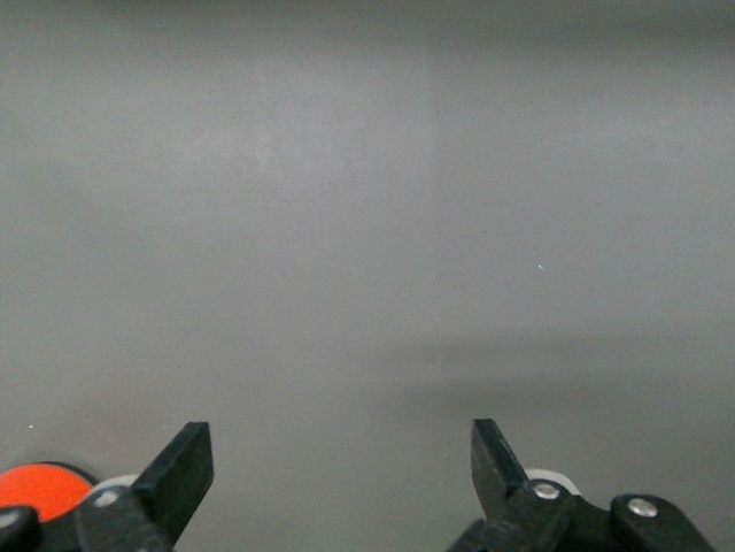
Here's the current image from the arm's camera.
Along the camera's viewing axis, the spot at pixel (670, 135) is 55 cm out.
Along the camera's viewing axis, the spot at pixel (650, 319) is 58 cm out.
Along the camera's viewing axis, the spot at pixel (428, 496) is 61 cm out.
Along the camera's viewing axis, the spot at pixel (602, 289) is 58 cm out.
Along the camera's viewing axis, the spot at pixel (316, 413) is 60 cm out.
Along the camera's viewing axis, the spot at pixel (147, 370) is 59 cm out.
